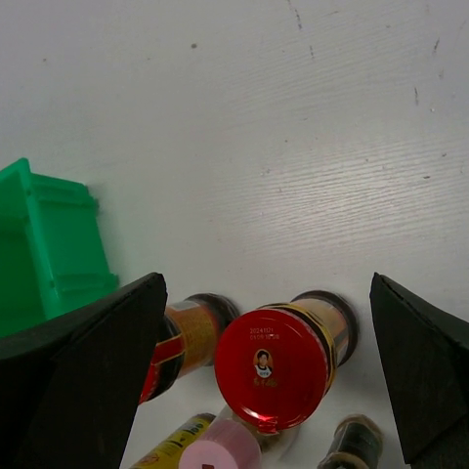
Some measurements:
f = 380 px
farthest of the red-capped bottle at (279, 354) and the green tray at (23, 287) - the green tray
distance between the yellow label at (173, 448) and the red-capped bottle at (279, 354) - 7 inches
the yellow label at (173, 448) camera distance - 12 inches
